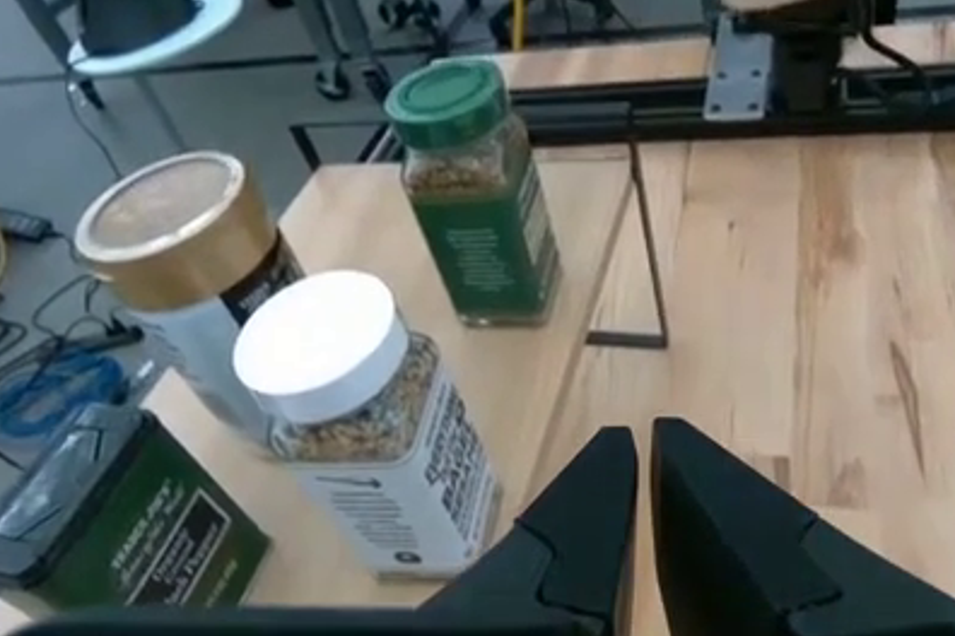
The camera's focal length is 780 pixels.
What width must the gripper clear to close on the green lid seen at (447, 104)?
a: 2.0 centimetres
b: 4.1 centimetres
b
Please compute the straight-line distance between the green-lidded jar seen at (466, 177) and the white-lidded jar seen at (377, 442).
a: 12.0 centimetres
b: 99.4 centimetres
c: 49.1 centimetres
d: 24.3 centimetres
a
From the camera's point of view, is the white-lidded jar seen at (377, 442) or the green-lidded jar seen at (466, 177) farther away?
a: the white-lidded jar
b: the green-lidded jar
b
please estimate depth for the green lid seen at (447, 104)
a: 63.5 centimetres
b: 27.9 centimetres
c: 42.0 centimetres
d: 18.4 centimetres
b
